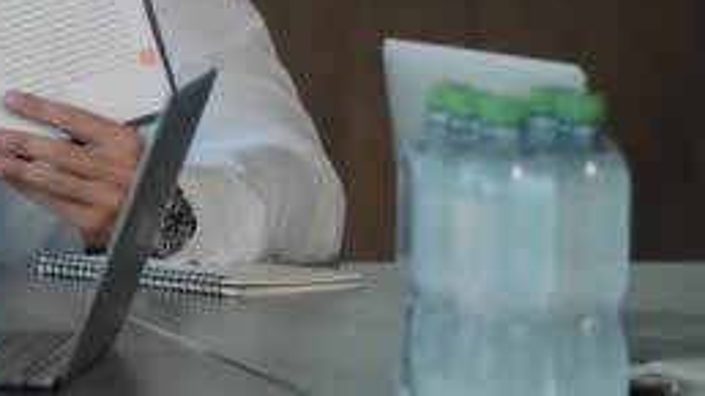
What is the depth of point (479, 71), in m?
4.221
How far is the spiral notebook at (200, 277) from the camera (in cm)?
440.3
